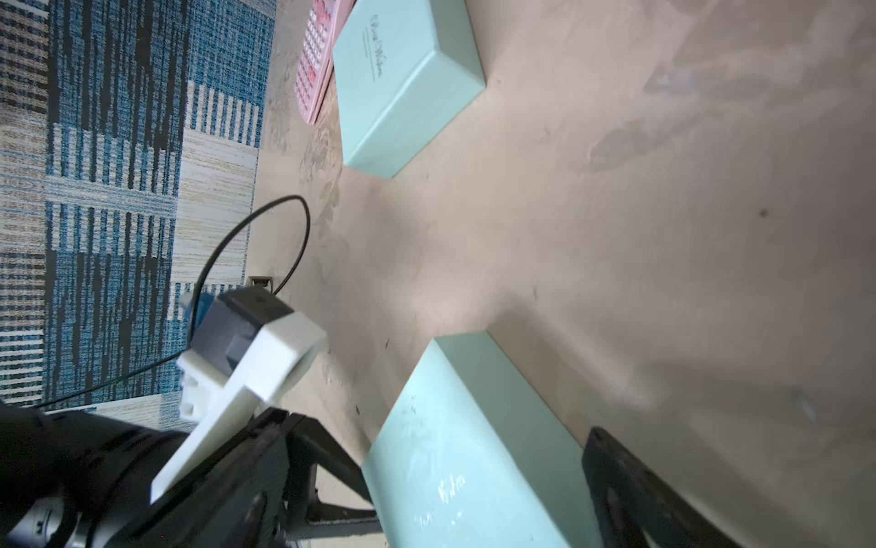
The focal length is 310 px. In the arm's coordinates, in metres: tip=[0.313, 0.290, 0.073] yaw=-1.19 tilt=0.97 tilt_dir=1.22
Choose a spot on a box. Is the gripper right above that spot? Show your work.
Box: pixel (474, 464)
Going straight down, the gripper lands at: (482, 428)
Error right in the picture ~ -0.003 m
Error up in the picture ~ -0.012 m
Picture right, in the arm's axes = (cos(yaw), sin(yaw)) = (cos(-1.19), sin(-1.19)) = (0.372, -0.928)
Picture up, in the arm's axes = (-sin(yaw), cos(yaw)) = (0.928, 0.372)
Move = error right * picture right + error up * picture up = -0.003 * (0.372, -0.928) + (-0.012) * (0.928, 0.372) = (-0.012, -0.002) m
Goal = tip + move = (0.313, 0.290) + (-0.012, -0.002) = (0.301, 0.288) m
Length of the move = sqrt((-0.012)**2 + (-0.002)**2) = 0.012 m
Lined up (within 0.02 m)? 0.012 < 0.02, so yes
